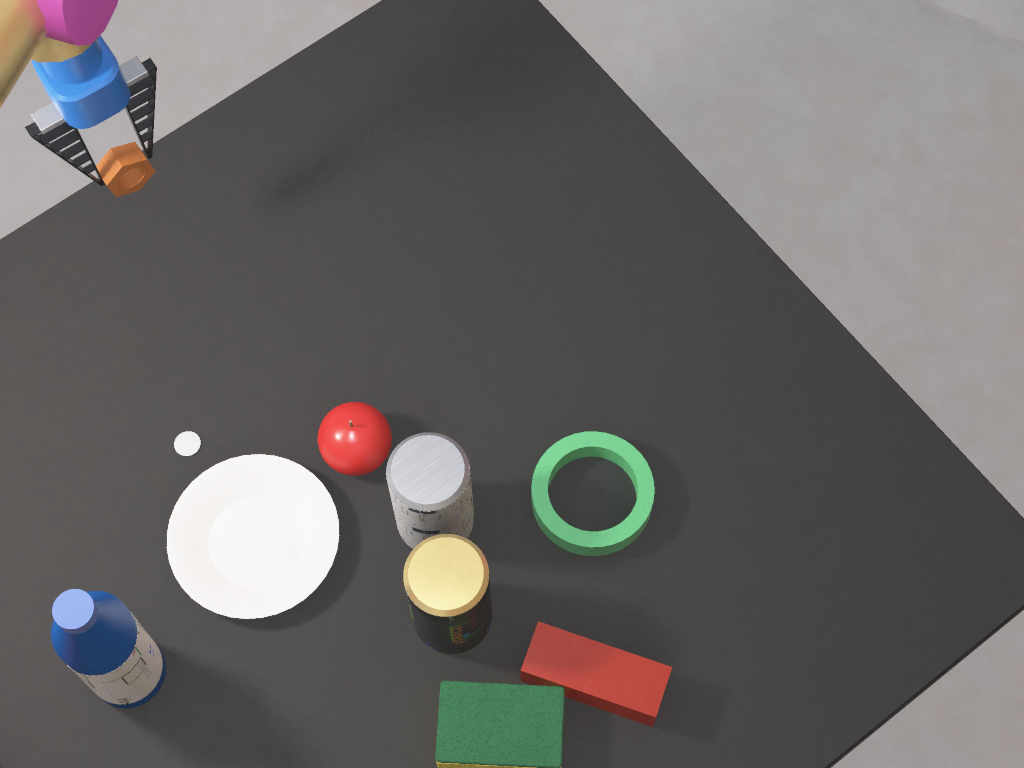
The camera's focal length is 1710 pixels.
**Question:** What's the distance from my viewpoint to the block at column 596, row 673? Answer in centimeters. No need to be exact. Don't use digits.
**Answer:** one hundred thirty-six centimetres

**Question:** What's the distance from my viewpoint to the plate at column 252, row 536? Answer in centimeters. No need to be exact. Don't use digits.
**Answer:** one hundred forty-four centimetres

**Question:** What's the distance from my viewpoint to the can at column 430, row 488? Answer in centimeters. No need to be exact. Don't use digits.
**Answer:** one hundred thirty-three centimetres

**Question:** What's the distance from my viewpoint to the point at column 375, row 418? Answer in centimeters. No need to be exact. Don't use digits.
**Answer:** one hundred forty-three centimetres

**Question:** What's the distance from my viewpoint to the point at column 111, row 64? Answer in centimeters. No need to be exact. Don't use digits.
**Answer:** one hundred twenty-four centimetres

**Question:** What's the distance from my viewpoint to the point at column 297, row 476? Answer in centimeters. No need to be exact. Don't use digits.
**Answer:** one hundred forty-five centimetres

